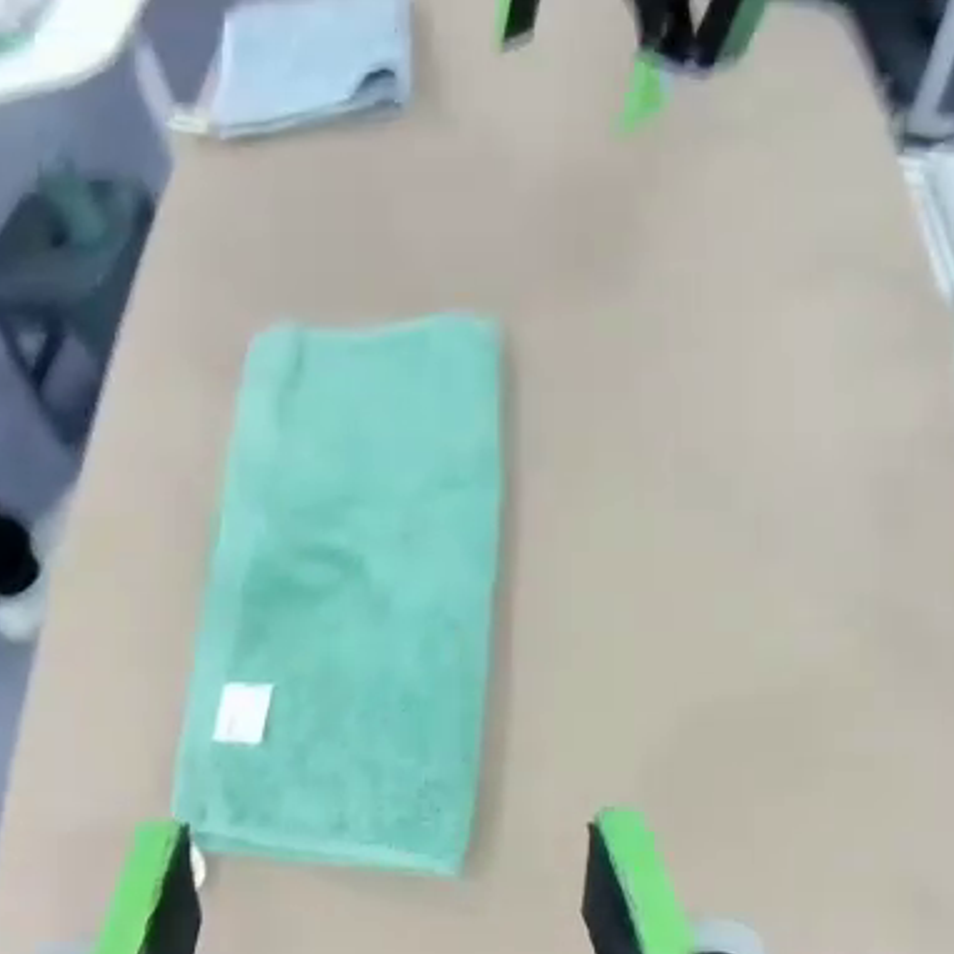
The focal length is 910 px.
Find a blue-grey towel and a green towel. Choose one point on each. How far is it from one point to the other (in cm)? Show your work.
Blue-grey towel: pixel (313, 58), depth ≈ 67.9 cm
Green towel: pixel (348, 595), depth ≈ 52.0 cm
Offset across the image ≈ 46.7 cm
Depth offset = 67.9 − 52.0 = 15.9 cm
Total distance = √(offset across the image² + depth offset²) = √(46.7² + 15.9²) = 49.3 cm
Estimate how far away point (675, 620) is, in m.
0.492
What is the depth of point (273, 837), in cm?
47.8
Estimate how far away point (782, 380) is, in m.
0.534
